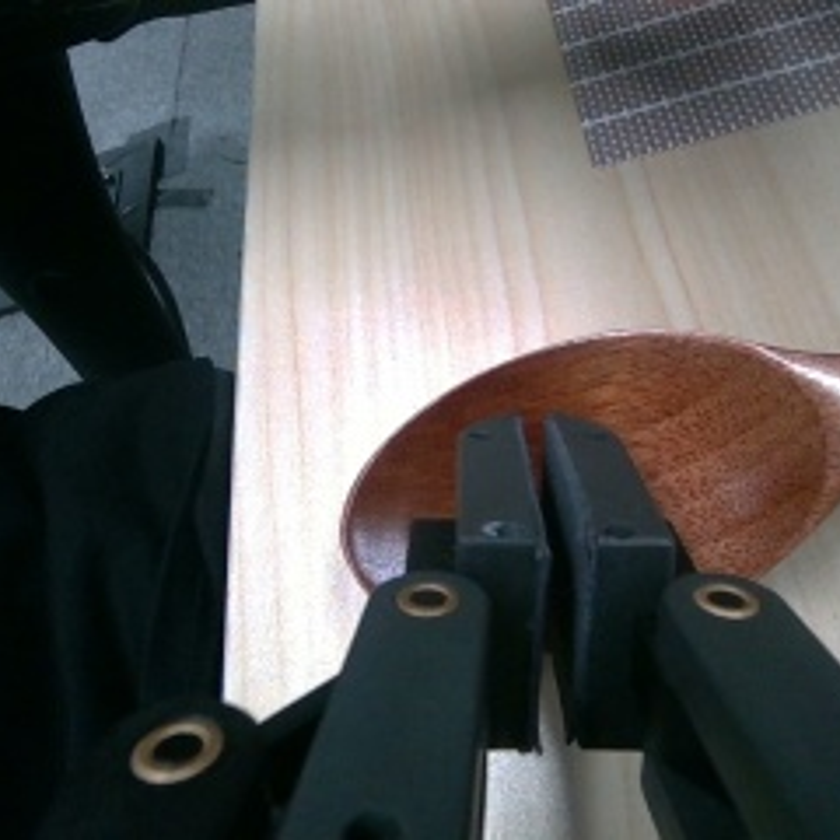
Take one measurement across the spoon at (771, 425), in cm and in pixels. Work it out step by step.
Real size ≈ 2.3 cm
Endpoints: (763, 348), (785, 554)
Size in pixels = sqrt((785 - 763)^2 + (554 - 348)^2) = 207 px
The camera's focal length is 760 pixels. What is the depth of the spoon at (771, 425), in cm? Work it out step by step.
Depth = focal length * real size / size in pixels = 760 * 2.3 / 207 = 8.4 cm
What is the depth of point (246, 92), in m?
1.317
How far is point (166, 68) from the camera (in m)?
1.415
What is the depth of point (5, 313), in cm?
116.7
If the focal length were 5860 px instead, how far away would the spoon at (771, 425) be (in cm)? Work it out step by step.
Depth = focal length * real size / size in pixels = 5860 * 2.3 / 207 = 65.1 cm
